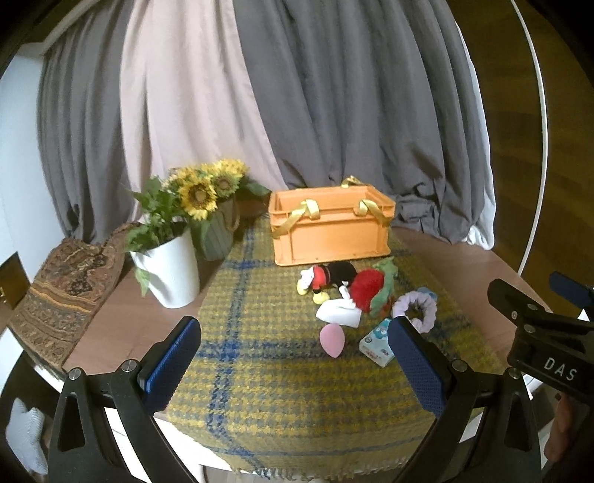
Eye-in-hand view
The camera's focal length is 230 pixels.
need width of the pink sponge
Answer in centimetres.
3.8 centimetres
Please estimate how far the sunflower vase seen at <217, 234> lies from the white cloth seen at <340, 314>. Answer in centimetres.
37.4 centimetres
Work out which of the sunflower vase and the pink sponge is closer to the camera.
The pink sponge
